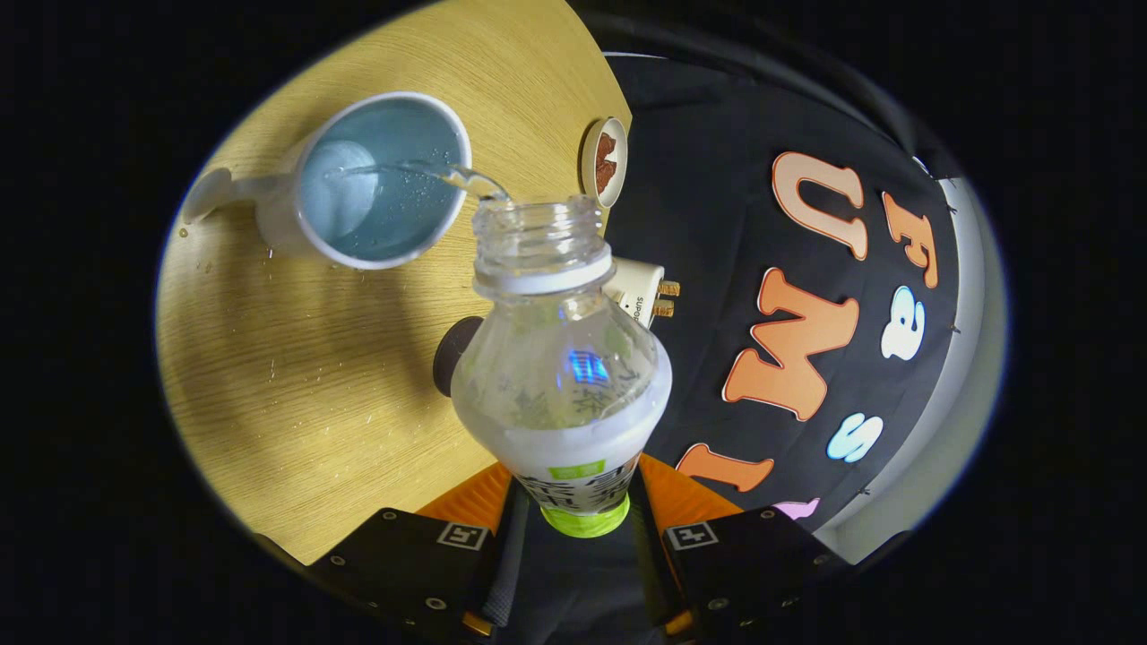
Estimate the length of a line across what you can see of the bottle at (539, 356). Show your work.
Physical span ~ 6.0 cm
Endpoints: (467, 345), (671, 376)
Span in pixels = sqrt((671 - 467)**2 + (376 - 345)**2) = 206 px
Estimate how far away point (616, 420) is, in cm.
6.9
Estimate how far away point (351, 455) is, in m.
0.200
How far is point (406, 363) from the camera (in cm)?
25.6
